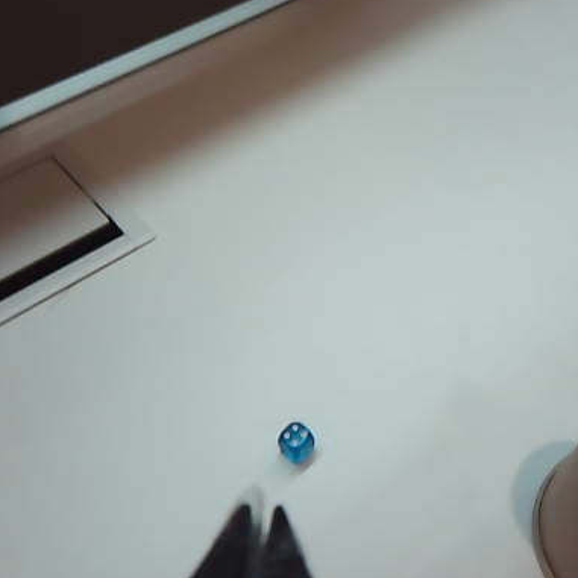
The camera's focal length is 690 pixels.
Relative to the camera, the blue die sits at a depth of 28.4 cm.
